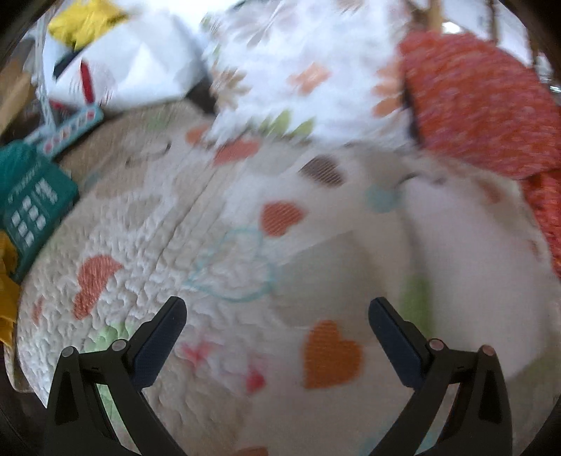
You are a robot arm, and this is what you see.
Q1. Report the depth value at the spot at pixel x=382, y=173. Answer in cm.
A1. 32.1 cm

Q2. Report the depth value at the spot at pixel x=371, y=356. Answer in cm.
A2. 14.9 cm

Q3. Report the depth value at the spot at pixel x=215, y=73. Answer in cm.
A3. 39.9 cm

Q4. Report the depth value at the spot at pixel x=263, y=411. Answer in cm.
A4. 12.3 cm

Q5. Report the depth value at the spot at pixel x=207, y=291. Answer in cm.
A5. 19.8 cm

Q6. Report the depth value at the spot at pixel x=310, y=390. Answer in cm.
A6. 13.4 cm

